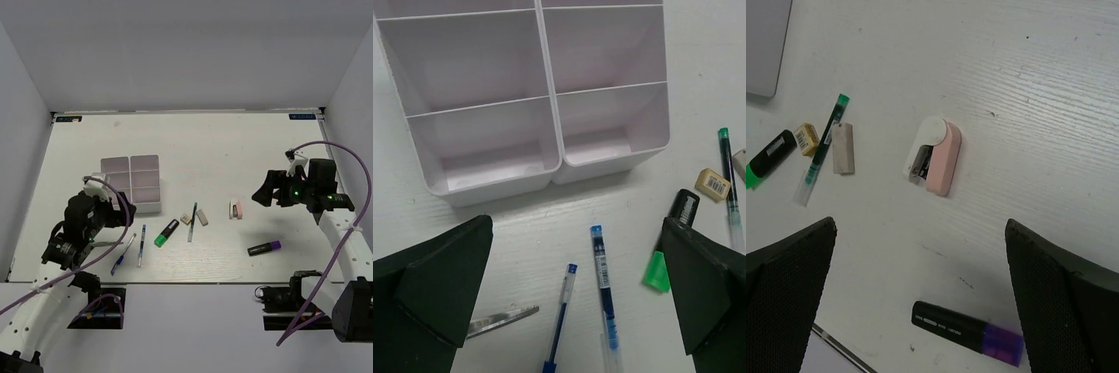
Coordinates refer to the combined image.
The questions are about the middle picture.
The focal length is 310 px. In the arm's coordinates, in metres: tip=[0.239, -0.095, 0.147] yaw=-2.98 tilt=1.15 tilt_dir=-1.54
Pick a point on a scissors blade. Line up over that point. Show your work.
Scissors blade: pixel (503, 319)
Going straight down, the gripper lands at: (539, 242)
Gap right in the image ≈ -0.029 m
Gap up in the image ≈ -0.065 m
Image right, in the arm's axes = (cos(yaw), sin(yaw)) = (cos(-2.98), sin(-2.98)) = (-0.987, -0.161)
Image up, in the arm's axes = (-sin(yaw), cos(yaw)) = (0.161, -0.987)
Move = gap right × image right + gap up × image up = -0.029 × (-0.987, -0.161) + (-0.065) × (0.161, -0.987) = (0.018, 0.069) m
Goal = tip + move = (0.239, -0.095) + (0.018, 0.069) = (0.257, -0.026) m
Distance to move = √(0.018² + 0.069²) = 0.071 m
Already lined up (within 0.02 m)? 0.071 ≥ 0.02, so no
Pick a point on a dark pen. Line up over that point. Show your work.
Dark pen: pixel (733, 185)
Going straight down, the gripper lands at: (539, 242)
Gap right in the image ≈ 0.210 m
Gap up in the image ≈ 0.065 m
Image right, in the arm's axes = (cos(yaw), sin(yaw)) = (cos(-2.98), sin(-2.98)) = (-0.987, -0.161)
Image up, in the arm's axes = (-sin(yaw), cos(yaw)) = (0.161, -0.987)
Move = gap right × image right + gap up × image up = 0.210 × (-0.987, -0.161) + 0.065 × (0.161, -0.987) = (-0.197, -0.098) m
Goal = tip + move = (0.239, -0.095) + (-0.197, -0.098) = (0.042, -0.193) m
Distance to move = √((-0.197)² + (-0.098)²) = 0.220 m
Already lined up (within 0.02 m)? 0.220 ≥ 0.02, so no
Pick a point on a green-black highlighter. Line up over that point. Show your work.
Green-black highlighter: pixel (658, 272)
Going straight down, the gripper lands at: (539, 242)
Gap right in the image ≈ 0.110 m
Gap up in the image ≈ -0.027 m
Image right, in the arm's axes = (cos(yaw), sin(yaw)) = (cos(-2.98), sin(-2.98)) = (-0.987, -0.161)
Image up, in the arm's axes = (-sin(yaw), cos(yaw)) = (0.161, -0.987)
Move = gap right × image right + gap up × image up = 0.110 × (-0.987, -0.161) + (-0.027) × (0.161, -0.987) = (-0.113, 0.009) m
Goal = tip + move = (0.239, -0.095) + (-0.113, 0.009) = (0.126, -0.086) m
Distance to move = √((-0.113)² + 0.009²) = 0.113 m
Already lined up (within 0.02 m)? 0.113 ≥ 0.02, so no
